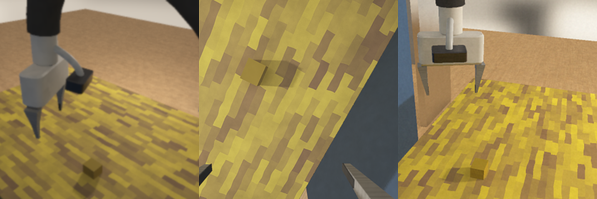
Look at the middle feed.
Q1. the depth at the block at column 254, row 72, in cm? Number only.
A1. 24.8

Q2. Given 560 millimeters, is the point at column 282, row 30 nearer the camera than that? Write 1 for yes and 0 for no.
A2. 1

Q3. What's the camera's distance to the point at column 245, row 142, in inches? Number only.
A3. 11.7

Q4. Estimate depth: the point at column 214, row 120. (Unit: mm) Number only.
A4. 284

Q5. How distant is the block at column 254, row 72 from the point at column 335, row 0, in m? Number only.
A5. 0.203

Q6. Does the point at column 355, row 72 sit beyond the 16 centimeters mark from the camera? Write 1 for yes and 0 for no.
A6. 1

